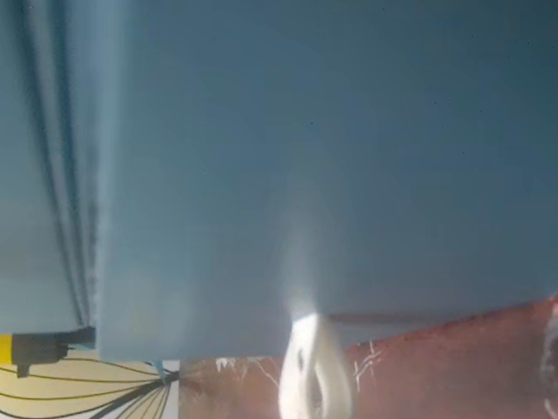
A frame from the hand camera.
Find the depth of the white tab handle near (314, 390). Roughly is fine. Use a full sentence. Seen from the camera, the white tab handle near (314, 390) lies at a depth of 10 cm.
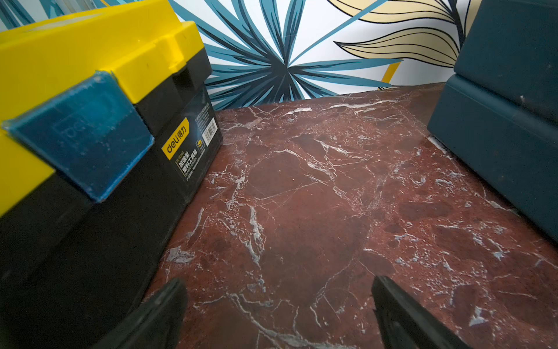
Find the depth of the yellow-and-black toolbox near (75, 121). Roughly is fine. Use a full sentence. Seen from the camera, the yellow-and-black toolbox near (75, 121) lies at a depth of 12 cm.
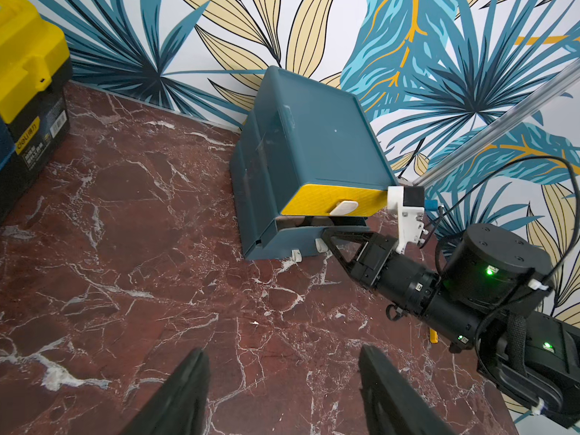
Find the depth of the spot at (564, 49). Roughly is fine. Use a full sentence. Seen from the camera, the spot at (564, 49) lies at a depth of 60 cm.
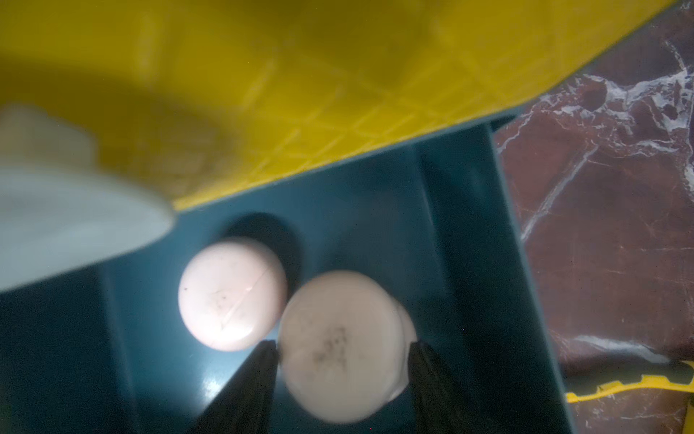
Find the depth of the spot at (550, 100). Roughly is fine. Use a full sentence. Seen from the camera, the spot at (550, 100) lies at a depth of 22 cm.
